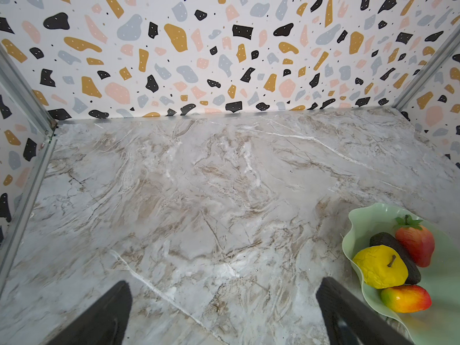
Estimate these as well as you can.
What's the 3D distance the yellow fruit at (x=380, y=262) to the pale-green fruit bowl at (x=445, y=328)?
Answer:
120 millimeters
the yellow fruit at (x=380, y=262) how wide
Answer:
67 millimeters
